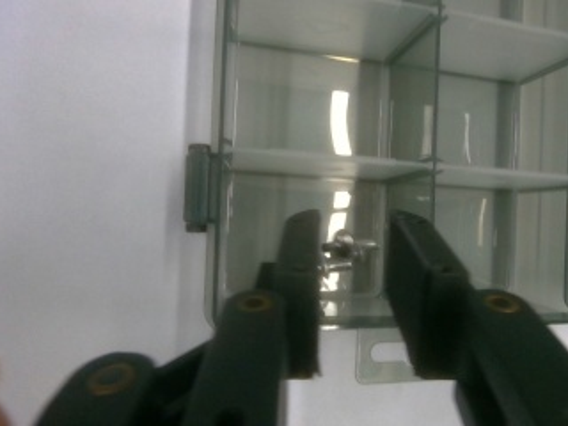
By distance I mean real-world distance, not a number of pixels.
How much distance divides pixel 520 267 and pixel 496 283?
0.045 feet

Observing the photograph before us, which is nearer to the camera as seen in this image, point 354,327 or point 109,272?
point 354,327

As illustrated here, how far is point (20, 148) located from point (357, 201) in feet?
0.38

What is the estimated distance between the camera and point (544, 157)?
161 millimetres

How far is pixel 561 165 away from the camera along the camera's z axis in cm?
16.2

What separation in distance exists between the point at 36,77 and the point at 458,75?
0.510ft

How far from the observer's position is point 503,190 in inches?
6.11

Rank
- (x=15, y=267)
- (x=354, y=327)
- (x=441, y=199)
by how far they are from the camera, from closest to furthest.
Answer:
(x=354, y=327)
(x=15, y=267)
(x=441, y=199)

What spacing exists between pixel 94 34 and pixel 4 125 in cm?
4.2

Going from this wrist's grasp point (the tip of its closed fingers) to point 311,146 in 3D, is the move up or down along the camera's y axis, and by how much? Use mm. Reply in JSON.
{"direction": "up", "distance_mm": 34}

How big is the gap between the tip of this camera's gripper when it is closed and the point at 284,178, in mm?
43

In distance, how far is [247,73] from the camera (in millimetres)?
142

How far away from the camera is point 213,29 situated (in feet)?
0.46

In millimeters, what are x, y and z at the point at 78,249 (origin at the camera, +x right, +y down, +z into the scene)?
(-68, 12, 135)

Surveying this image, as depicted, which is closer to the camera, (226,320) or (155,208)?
(226,320)

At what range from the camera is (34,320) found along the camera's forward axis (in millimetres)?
133

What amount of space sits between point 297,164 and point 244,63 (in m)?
0.05

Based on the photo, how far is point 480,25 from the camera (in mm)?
115

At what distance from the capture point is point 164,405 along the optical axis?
0.197 feet

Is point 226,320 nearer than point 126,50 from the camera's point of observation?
Yes

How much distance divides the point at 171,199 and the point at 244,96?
0.04m

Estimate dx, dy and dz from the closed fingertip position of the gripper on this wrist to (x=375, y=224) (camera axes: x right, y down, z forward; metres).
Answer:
(0.017, -0.004, 0.037)

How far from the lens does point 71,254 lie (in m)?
0.14

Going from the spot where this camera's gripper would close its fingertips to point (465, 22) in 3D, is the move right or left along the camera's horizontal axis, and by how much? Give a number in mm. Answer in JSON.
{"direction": "right", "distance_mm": 37}

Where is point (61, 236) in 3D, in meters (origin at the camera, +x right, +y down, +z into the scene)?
(-0.074, 0.008, 0.134)

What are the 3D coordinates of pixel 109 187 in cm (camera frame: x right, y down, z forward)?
(-5.9, -0.9, 13.6)

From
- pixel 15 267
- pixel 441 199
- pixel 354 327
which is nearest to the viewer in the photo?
pixel 354 327
